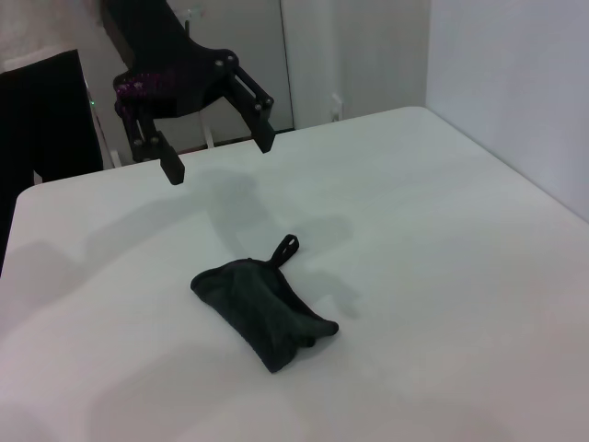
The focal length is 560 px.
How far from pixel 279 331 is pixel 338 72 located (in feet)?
3.624

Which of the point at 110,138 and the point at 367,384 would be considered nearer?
the point at 367,384

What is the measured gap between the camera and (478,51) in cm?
67.7

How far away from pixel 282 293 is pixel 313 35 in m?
1.204

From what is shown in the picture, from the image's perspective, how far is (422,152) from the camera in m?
0.721

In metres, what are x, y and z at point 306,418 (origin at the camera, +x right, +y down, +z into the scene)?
(0.005, 0.144, 0.412)

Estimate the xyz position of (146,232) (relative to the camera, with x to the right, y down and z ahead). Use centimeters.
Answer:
(-17.1, 1.1, 62.2)

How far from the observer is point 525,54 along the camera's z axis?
599 millimetres

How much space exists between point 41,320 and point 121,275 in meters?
0.082

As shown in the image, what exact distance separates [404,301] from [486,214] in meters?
0.166

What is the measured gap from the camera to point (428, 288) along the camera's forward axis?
0.515 m

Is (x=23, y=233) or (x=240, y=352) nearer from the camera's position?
(x=240, y=352)

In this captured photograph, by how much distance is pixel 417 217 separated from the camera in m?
0.607

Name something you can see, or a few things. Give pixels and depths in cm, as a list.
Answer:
- rag (259,314): 46.1 cm

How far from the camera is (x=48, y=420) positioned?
16.79 inches

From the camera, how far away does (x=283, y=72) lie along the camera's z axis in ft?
6.177

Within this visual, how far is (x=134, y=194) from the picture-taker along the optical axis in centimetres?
68.9

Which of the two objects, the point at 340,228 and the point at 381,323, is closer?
the point at 381,323
